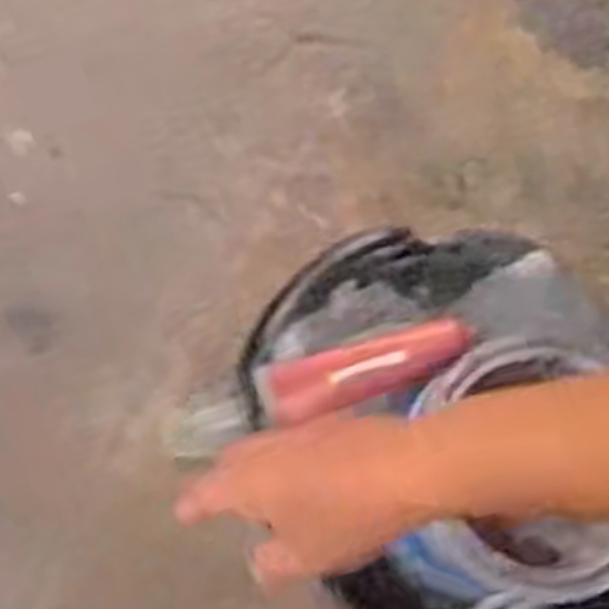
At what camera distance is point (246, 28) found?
1.541 metres

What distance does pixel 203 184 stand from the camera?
154.6 cm

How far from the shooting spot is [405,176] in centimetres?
155.2

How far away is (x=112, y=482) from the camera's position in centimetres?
152.4

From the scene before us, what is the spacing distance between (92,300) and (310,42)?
0.397 m

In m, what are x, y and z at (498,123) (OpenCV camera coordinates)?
(0.231, -0.217, 1.579)

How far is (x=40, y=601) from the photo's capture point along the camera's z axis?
1.509m

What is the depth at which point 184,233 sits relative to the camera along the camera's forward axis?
1.543 m

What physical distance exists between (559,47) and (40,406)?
75.4cm

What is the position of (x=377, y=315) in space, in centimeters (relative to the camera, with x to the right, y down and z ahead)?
(5.9, 0.9, 107.9)

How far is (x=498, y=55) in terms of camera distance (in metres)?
1.590

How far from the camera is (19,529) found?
150.7 centimetres

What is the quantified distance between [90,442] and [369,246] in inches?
21.68

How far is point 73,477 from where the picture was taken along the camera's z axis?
1.517m

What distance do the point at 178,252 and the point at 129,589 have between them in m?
0.390

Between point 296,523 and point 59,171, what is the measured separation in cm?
93.6

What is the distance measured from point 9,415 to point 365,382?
60.8 centimetres

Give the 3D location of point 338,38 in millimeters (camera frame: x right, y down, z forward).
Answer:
(40, -316, 1556)
